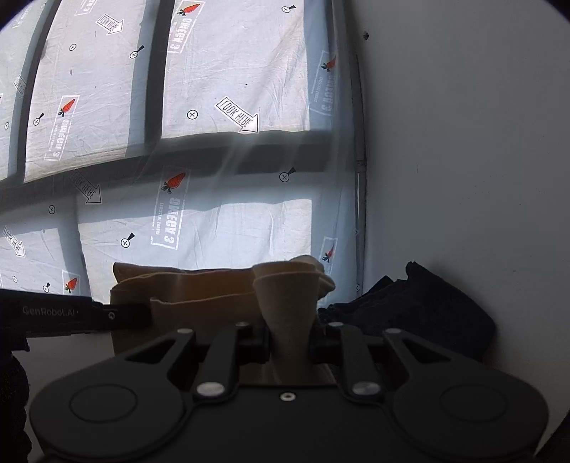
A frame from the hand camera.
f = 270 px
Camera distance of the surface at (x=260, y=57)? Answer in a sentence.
The distance from the camera to the surface at (x=260, y=57) is 62 cm.
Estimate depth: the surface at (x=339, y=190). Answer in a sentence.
The distance between the lens and the surface at (x=339, y=190) is 74 cm.
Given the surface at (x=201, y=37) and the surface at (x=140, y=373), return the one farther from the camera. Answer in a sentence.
Comparing the surface at (x=140, y=373) and the surface at (x=201, y=37), the more distant object is the surface at (x=201, y=37).
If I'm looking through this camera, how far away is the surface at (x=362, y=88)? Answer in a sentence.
The scene depth at the surface at (x=362, y=88) is 68 cm.
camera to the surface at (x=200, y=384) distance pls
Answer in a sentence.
From the viewpoint of this photo, the surface at (x=200, y=384) is 6 cm away.
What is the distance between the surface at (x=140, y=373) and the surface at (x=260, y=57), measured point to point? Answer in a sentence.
Going straight from the surface at (x=140, y=373) to the surface at (x=260, y=57) covers 81 cm.
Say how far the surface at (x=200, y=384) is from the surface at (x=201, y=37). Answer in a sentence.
A string stretched from the surface at (x=200, y=384) to the surface at (x=201, y=37) would measure 86 cm.
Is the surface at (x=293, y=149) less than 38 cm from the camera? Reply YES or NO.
NO
